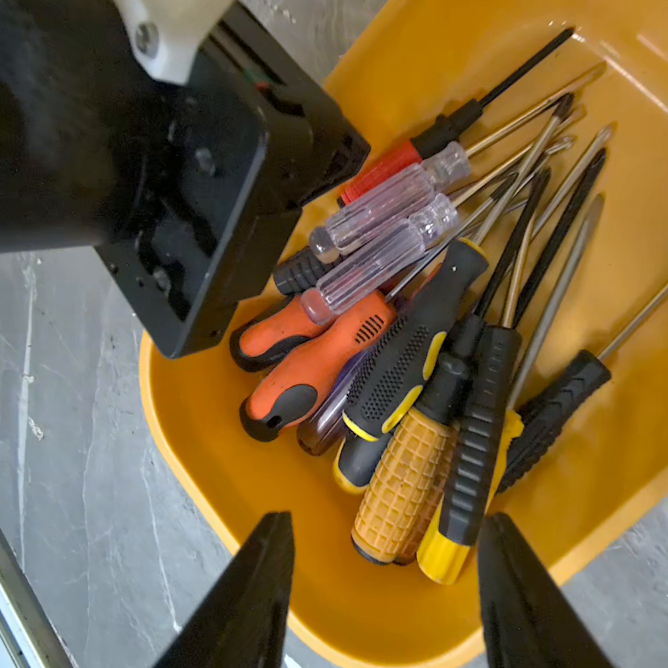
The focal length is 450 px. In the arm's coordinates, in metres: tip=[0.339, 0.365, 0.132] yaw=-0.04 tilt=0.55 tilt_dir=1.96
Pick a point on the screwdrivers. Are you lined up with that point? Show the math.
Screwdrivers: at (423, 356)
Spot straight below the gripper: (422, 428)
Error right in the picture ≈ 0.001 m
Error up in the picture ≈ 0.026 m
Picture right, in the arm's axes = (cos(yaw), sin(yaw)) = (cos(-0.04), sin(-0.04)) = (0.999, -0.040)
Picture up, in the arm's axes = (-sin(yaw), cos(yaw)) = (0.040, 0.999)
Move = error right × picture right + error up × picture up = 0.001 × (0.999, -0.040) + 0.026 × (0.040, 0.999) = (0.002, 0.026) m
New position = tip + move = (0.339, 0.365) + (0.002, 0.026) = (0.341, 0.391) m
Length of the move = √(0.002² + 0.026²) = 0.026 m
Lined up (within 0.02 m)? 0.026 ≥ 0.02, so no
